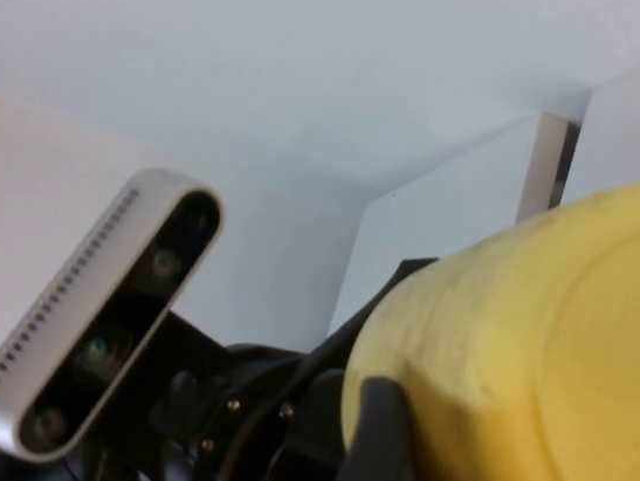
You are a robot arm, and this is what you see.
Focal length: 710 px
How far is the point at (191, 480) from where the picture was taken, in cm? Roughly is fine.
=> 18 cm
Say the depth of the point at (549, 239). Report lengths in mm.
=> 96 mm
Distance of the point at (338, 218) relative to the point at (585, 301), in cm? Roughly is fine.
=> 122 cm
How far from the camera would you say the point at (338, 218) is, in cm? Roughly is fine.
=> 130 cm
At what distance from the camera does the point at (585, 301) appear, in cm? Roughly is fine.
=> 9 cm
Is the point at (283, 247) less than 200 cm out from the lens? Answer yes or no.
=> yes
